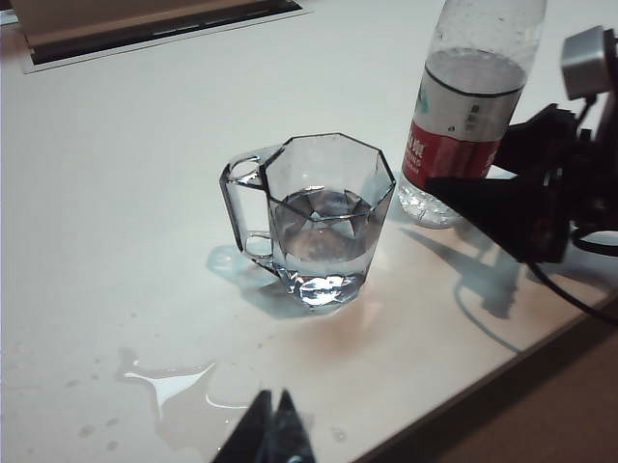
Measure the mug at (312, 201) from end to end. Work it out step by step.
Physical span: about 12.2 cm
Opposite edges: (294, 137), (341, 303)
Span in the image = sqrt((341 - 294)^2 + (303 - 137)^2) = 173 px
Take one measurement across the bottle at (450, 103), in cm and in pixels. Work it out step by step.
Physical span: about 6.5 cm
Opposite edges: (418, 94), (509, 120)
Span in the image = sqrt((509 - 418)^2 + (120 - 94)^2) = 95 px
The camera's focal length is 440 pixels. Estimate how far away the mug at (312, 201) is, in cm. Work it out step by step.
Depth = focal length * physical span / span in the image = 440 * 12.2 / 173 = 31.0 cm
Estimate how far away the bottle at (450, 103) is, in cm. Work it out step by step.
Depth = focal length * physical span / span in the image = 440 * 6.5 / 95 = 30.1 cm
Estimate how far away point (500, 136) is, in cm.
31.5
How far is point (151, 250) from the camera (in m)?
0.35
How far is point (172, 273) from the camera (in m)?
0.33
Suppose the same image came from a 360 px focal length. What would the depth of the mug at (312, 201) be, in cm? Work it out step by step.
Depth = focal length * physical span / span in the image = 360 * 12.2 / 173 = 25.4 cm
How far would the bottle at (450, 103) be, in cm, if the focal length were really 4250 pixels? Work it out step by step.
Depth = focal length * physical span / span in the image = 4250 * 6.5 / 95 = 290.8 cm
